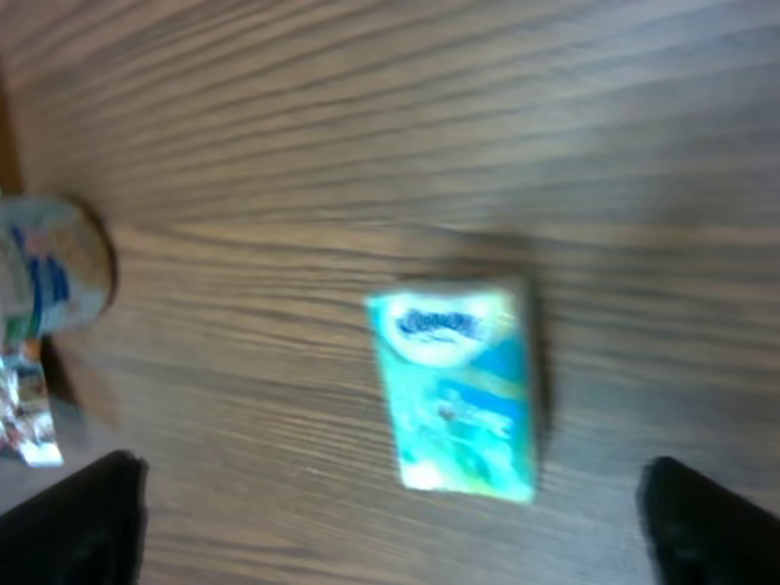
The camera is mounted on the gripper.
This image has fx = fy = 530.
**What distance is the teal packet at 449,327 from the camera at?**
0.167 m.

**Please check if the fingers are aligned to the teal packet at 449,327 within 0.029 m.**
Yes.

